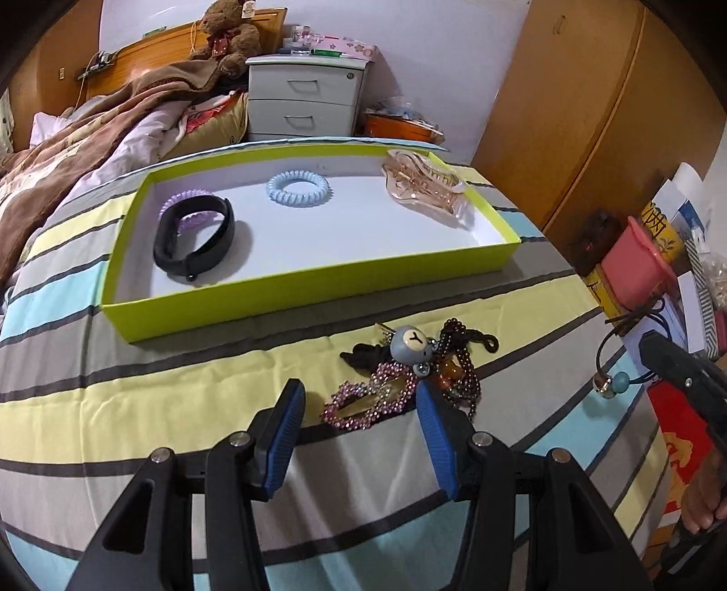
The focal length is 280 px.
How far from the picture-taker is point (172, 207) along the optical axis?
15.3 centimetres

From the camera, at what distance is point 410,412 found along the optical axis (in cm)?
13.3

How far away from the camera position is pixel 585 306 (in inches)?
8.41

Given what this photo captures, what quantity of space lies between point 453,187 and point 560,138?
710mm

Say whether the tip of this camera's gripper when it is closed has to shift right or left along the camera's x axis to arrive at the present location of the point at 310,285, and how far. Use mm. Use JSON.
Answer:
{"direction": "left", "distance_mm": 25}

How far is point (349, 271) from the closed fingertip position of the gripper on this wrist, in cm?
5.7

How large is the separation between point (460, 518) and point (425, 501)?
2.2cm

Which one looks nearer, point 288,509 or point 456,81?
point 288,509

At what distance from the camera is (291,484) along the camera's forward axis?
0.103 metres

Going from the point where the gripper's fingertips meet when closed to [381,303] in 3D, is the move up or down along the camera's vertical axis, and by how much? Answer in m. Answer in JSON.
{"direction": "up", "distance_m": 0.041}

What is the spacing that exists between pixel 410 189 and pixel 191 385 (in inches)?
8.56

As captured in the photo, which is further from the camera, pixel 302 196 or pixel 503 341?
pixel 302 196

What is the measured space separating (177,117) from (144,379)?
2.830 feet

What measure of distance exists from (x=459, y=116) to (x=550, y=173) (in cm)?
75.4

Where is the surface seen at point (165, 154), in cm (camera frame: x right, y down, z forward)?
(-49.8, -40.5, 50.1)

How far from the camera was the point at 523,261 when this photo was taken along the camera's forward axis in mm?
229

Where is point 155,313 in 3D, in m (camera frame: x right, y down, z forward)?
(-0.100, 0.000, 0.111)

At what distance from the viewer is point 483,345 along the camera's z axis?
0.543 ft

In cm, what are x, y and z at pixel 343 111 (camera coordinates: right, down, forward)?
(-5.4, -68.2, 76.8)

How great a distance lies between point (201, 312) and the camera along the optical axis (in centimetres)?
12.5

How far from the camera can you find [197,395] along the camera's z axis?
4.58 inches

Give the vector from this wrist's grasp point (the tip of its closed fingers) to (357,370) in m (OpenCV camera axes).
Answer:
(-0.001, -0.005, 0.011)

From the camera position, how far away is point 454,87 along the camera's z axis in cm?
95.9

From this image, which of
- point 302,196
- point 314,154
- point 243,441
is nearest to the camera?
point 243,441

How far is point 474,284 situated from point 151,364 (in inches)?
8.53

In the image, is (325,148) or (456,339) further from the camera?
(325,148)

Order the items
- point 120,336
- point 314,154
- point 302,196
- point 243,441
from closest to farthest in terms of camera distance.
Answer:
point 243,441 < point 120,336 < point 302,196 < point 314,154
